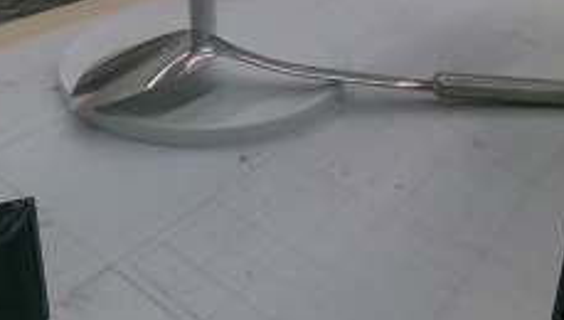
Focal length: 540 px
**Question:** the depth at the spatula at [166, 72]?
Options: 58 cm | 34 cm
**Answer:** 34 cm

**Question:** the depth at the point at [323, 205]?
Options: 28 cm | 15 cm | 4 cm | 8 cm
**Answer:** 28 cm

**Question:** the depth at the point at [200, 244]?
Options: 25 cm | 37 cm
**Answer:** 25 cm

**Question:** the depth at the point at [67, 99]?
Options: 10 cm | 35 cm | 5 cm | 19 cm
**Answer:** 35 cm

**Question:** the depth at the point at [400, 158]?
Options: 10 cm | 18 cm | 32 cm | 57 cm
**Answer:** 32 cm

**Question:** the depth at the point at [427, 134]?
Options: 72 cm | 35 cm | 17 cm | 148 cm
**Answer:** 35 cm

